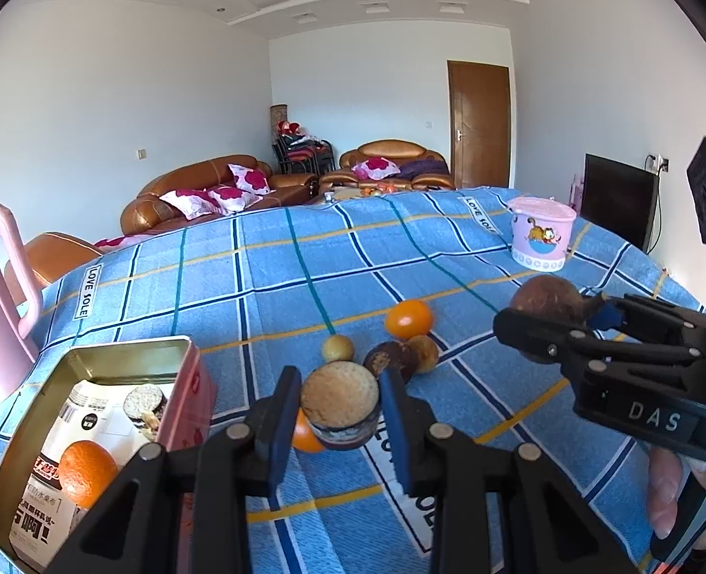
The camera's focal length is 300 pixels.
<question>Pick the farther one: the spot at [276, 136] or the desk at pixel [300, 278].</question>
<answer>the spot at [276, 136]</answer>
<question>What's the z-distance of the spot at [252, 175] from the camera? Answer in m. Round it.</question>
<answer>2.9 m</answer>
<question>how far away is the spot at [527, 108] from the camera in this shot
Answer in m. Round it.</question>
<answer>2.9 m</answer>
<question>For the spot at [560, 162] and the spot at [486, 90], whose distance to the camera is larger?</question>
<answer>the spot at [486, 90]</answer>
<question>How long would a straight line from the spot at [560, 162] to the desk at pixel [300, 278] be? Answer in m. Round it.</question>
<answer>3.5 m</answer>
<question>Which is farther out, the spot at [446, 84] or the spot at [447, 347]?</question>
<answer>the spot at [446, 84]</answer>
<question>Estimate, in the real 3D scene, the distance from the spot at [276, 136] to the spot at [252, 175]. Answer in m. Round it.</question>
<answer>1.3 m</answer>
